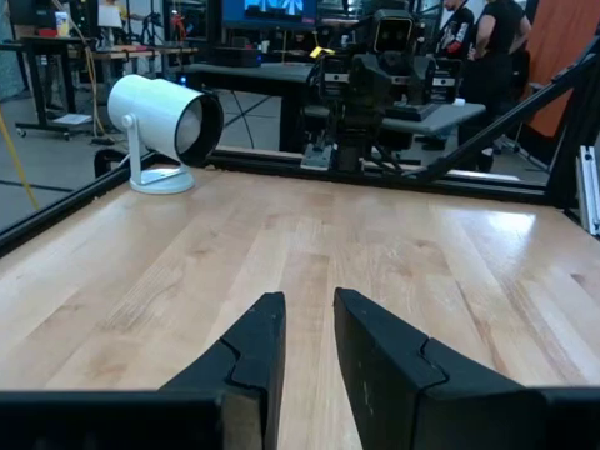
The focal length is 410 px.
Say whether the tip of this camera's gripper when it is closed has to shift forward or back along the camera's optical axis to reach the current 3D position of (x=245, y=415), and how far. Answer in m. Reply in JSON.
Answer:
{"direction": "back", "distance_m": 0.066}

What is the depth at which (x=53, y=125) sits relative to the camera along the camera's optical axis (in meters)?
3.513

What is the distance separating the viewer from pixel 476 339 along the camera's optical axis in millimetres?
376

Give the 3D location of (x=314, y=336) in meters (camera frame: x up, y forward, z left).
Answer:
(-0.098, 0.354, -0.012)

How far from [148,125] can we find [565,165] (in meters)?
0.684

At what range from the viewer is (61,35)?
3.382 m

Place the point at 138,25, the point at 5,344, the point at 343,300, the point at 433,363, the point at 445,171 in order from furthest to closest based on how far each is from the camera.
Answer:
the point at 138,25
the point at 445,171
the point at 5,344
the point at 343,300
the point at 433,363

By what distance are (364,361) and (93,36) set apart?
4.053m

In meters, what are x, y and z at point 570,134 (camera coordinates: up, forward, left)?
(0.150, 0.701, -0.446)

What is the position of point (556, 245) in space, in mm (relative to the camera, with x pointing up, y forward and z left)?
(-29, 591, -359)

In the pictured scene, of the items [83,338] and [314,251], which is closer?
[83,338]

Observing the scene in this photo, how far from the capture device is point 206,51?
1.241 m

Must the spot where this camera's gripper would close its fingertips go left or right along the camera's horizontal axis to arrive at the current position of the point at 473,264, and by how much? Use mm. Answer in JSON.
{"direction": "right", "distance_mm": 210}

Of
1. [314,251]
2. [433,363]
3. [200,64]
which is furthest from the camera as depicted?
[200,64]

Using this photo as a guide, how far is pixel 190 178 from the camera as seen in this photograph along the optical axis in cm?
66.4

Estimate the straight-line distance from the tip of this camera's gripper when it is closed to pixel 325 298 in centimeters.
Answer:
30.8

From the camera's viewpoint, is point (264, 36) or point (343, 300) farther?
point (264, 36)

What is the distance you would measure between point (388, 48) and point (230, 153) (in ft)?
1.225

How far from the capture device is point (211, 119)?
62.7 cm

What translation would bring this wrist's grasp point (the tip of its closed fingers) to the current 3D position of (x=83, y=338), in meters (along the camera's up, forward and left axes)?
(-0.073, 0.208, 0.180)

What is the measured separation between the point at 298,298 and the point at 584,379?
0.811ft

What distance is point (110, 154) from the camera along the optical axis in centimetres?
69.0

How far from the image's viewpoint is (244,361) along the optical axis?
0.066 metres

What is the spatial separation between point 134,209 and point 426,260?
1.327ft

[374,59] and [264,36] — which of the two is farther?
[264,36]

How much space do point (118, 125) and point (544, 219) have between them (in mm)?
693

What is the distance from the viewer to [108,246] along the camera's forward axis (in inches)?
18.11
